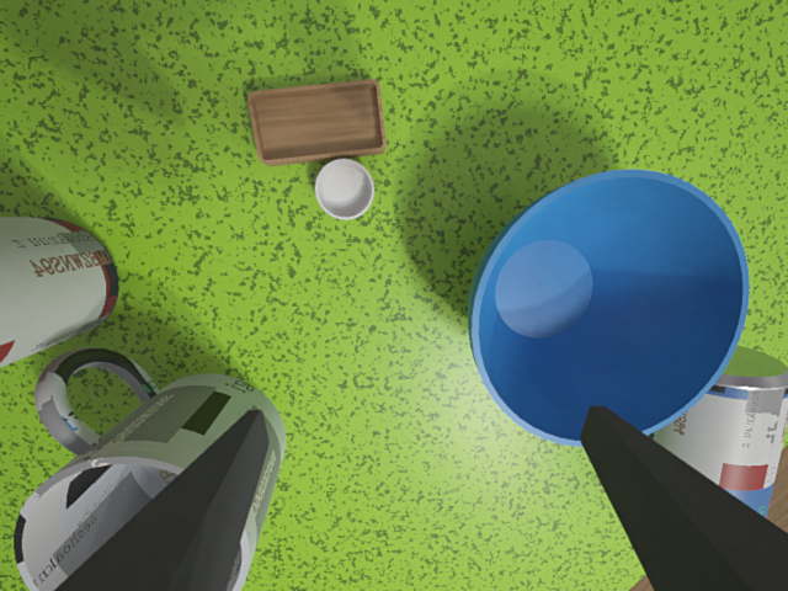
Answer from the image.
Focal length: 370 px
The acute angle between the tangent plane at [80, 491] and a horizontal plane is 89°.
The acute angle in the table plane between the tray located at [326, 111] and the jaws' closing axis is 6°.
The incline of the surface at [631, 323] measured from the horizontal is 59°.
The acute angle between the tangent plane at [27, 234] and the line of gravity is 0°.
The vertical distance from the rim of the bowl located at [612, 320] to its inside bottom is 65 mm.
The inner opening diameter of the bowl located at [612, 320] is 121 mm.
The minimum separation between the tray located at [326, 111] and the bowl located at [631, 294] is 76 mm.
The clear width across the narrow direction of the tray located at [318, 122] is 31 mm.
